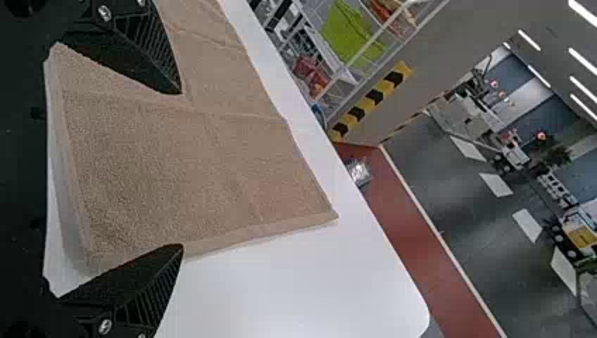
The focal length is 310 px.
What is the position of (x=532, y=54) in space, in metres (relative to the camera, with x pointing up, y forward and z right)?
(2.683, 7.157, 5.431)

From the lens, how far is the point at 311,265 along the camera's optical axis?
39.0 cm

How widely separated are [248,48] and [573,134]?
1005.2 centimetres

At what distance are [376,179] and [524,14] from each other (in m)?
1.60

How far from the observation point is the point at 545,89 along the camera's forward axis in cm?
762.1

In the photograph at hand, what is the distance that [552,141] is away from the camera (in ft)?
26.35

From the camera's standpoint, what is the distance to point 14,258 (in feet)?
0.30

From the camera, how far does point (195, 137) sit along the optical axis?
0.39 m

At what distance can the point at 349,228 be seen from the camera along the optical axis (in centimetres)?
48.9

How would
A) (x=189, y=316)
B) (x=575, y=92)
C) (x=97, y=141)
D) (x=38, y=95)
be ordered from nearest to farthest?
1. (x=38, y=95)
2. (x=189, y=316)
3. (x=97, y=141)
4. (x=575, y=92)

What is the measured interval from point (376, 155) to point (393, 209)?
66.5 cm

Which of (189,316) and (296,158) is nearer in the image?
(189,316)

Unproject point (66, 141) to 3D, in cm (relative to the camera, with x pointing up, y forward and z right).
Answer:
(2.4, 28.2, -22.0)

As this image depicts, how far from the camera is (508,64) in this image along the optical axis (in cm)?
766.3

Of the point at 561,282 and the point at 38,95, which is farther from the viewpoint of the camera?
the point at 561,282

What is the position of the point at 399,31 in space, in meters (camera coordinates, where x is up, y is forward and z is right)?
(0.708, 1.583, 0.500)

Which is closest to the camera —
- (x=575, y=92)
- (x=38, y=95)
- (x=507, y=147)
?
(x=38, y=95)

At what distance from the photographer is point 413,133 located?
4510 mm

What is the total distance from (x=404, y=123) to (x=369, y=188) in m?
0.81

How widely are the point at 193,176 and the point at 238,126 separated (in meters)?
0.14

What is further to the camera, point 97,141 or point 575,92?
point 575,92

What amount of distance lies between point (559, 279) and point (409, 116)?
4.33 metres

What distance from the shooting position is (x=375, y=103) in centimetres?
234.3
